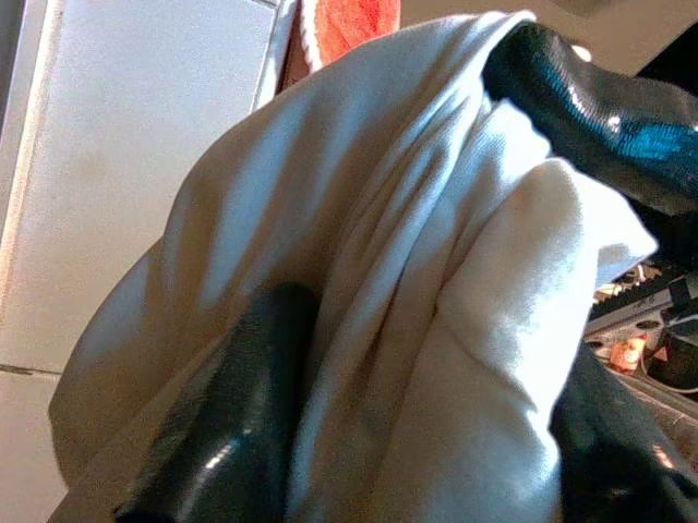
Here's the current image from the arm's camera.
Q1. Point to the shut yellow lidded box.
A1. shut yellow lidded box not visible

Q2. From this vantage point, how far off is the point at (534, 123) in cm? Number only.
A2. 7.7

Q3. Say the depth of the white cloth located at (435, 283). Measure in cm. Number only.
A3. 6.6

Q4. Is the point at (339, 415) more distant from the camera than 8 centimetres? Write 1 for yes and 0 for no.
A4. 0

